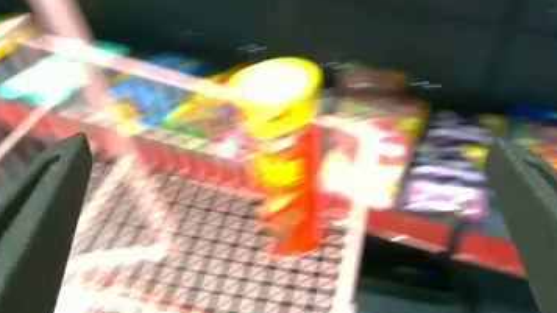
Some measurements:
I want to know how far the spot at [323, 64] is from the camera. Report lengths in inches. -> 38.8 in.
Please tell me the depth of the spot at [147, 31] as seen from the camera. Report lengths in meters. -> 1.071 m.
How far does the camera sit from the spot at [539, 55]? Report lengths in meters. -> 0.846 m.
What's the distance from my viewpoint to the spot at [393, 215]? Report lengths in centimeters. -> 75.1 cm.
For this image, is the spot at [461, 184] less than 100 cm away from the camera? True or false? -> True.
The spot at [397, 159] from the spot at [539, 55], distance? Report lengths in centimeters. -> 29.7 cm.
